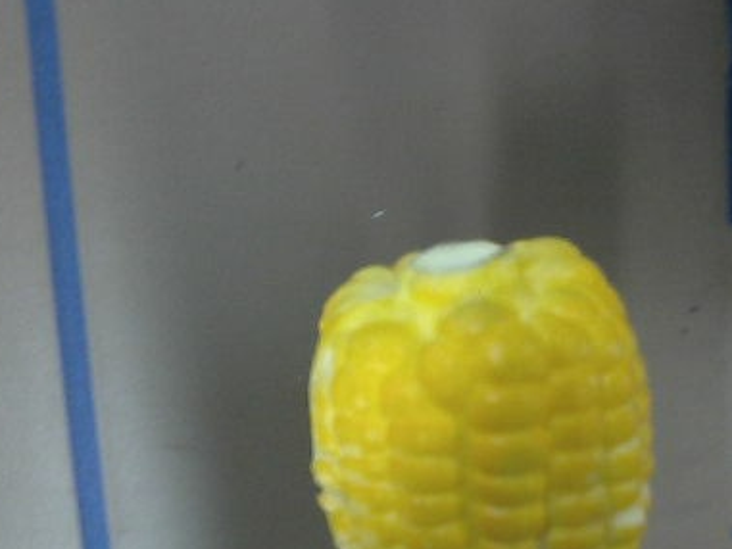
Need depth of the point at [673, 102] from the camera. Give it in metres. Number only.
0.326
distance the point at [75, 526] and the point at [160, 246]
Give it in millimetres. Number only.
108
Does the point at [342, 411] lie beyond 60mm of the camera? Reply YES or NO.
YES.
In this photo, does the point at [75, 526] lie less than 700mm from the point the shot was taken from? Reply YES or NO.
YES.
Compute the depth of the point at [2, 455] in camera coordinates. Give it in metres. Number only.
0.326
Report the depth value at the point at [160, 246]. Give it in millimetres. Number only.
322
